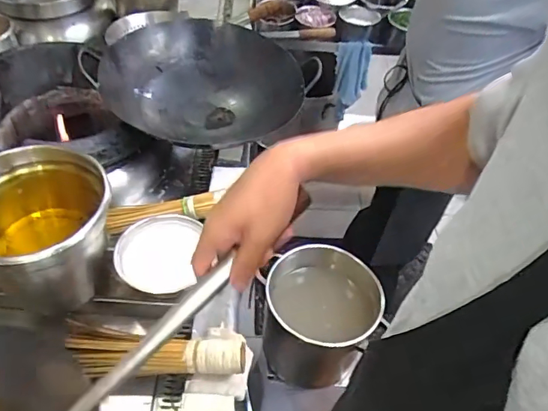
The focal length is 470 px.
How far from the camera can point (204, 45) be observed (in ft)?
3.62

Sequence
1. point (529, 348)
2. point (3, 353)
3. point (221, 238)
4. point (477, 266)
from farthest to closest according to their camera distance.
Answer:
point (3, 353), point (221, 238), point (477, 266), point (529, 348)

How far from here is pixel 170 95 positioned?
41.83 inches

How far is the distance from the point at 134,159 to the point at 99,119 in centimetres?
35.4

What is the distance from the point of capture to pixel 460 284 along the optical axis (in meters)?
0.28

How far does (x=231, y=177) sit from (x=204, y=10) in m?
1.00

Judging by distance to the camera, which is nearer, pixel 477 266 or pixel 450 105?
pixel 477 266

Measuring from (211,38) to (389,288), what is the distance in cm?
103.0

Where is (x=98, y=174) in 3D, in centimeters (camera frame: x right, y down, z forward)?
(-29.4, -5.1, 76.6)

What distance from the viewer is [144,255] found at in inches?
30.59

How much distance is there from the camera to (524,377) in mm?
209

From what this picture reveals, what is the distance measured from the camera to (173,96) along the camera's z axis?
41.95 inches

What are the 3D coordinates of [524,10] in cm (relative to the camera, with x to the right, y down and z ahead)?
(41.6, -32.6, 81.6)

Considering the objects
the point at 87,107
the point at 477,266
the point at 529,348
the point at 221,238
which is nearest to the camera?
the point at 529,348

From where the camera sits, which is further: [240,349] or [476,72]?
[476,72]

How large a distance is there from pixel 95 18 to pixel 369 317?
1.16m

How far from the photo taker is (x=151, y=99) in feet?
3.43

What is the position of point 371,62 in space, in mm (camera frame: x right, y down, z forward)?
(278, -414, 1379)

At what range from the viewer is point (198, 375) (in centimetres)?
72.2

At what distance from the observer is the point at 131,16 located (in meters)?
1.26

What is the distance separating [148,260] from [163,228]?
8.2 centimetres

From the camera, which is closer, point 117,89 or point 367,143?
point 367,143

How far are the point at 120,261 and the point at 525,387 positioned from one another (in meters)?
0.66
